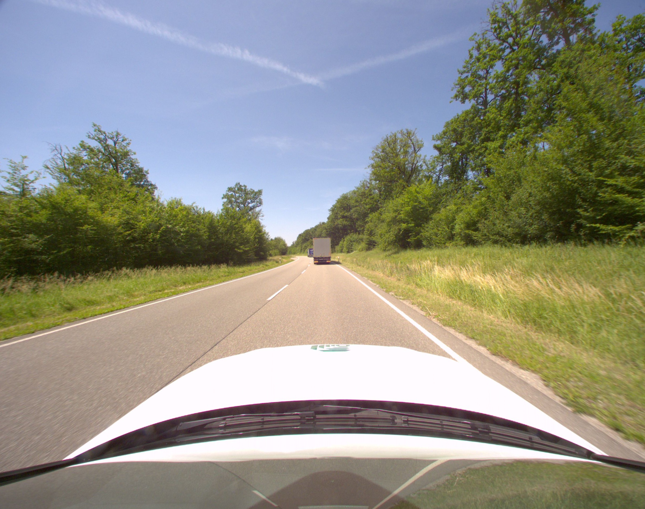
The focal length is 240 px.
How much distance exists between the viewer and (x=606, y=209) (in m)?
7.84

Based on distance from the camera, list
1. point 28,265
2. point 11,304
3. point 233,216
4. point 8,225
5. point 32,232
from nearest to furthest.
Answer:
point 11,304
point 8,225
point 28,265
point 32,232
point 233,216

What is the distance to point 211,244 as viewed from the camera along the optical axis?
31655 mm

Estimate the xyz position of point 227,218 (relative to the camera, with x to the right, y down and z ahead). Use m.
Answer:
(-14.18, -4.87, 34.36)

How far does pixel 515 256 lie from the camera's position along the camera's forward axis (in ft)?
30.8

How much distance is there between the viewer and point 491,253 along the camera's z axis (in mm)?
11981

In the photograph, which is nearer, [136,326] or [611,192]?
[136,326]

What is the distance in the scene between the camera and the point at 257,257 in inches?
1906

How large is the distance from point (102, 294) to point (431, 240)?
22.4 m

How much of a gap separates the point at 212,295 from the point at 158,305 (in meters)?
2.05

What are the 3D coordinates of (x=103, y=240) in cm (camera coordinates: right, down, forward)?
(-1418, -78, 1532)

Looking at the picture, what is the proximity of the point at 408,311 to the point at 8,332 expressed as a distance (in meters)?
9.17

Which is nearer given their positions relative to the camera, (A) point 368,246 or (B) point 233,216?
(B) point 233,216

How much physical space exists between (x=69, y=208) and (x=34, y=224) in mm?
1887

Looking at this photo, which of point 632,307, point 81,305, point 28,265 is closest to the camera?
point 632,307

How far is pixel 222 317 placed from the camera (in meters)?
6.04

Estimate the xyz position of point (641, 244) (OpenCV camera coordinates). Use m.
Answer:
(8.86, -0.23, 6.80)

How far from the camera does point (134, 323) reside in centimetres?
568

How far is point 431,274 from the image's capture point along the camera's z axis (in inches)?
420

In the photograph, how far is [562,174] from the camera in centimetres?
857

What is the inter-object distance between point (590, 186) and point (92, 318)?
15787 millimetres

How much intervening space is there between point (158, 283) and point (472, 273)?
15.6 m

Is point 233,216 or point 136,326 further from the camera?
point 233,216
